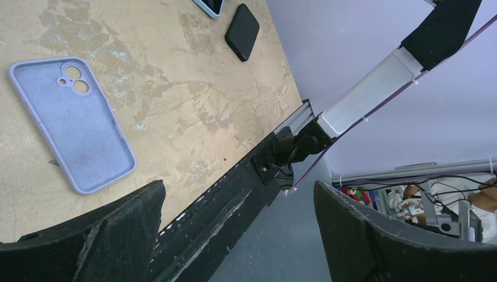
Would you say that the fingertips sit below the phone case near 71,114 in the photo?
Yes

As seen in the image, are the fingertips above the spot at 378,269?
Yes

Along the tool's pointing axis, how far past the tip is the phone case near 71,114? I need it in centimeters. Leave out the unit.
13.4

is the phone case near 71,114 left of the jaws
Yes

